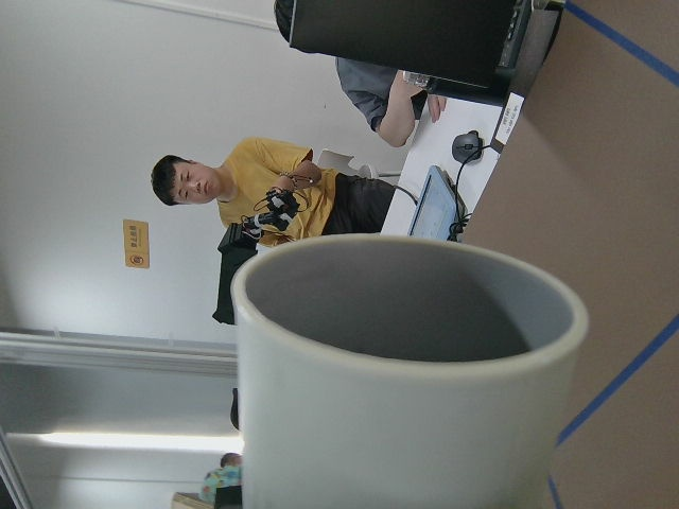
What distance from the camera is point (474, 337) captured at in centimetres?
14.7

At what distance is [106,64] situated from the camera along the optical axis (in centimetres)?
246.6

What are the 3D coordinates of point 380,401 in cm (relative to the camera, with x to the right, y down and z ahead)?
(0.7, 2.6, 8.5)

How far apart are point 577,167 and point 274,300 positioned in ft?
1.821

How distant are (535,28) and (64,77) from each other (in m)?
2.477

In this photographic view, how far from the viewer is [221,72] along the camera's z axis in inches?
100.22

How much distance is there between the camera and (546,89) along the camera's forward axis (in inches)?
26.25

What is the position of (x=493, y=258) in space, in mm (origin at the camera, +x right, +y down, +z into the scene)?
(44, 2, 141)

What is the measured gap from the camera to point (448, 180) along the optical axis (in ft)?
3.960

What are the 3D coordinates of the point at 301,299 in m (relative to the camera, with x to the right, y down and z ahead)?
(-0.012, 0.014, 0.147)

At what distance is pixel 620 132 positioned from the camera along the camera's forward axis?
52.7 cm

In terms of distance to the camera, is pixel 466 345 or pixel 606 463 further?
pixel 606 463

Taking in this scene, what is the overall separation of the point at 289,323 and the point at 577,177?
0.544m

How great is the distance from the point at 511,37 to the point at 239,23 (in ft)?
6.083

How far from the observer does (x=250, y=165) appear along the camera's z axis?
207.2cm

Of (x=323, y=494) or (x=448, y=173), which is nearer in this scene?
(x=323, y=494)

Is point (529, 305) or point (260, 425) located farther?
point (529, 305)

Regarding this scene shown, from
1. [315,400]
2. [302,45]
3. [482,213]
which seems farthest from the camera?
[482,213]

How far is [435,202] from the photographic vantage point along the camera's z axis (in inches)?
47.70

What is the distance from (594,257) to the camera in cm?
54.4

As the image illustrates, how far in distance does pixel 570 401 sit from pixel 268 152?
67.43 inches

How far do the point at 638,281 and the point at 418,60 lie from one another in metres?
0.433

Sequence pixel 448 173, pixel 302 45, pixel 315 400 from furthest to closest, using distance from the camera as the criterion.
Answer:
pixel 448 173 > pixel 302 45 > pixel 315 400
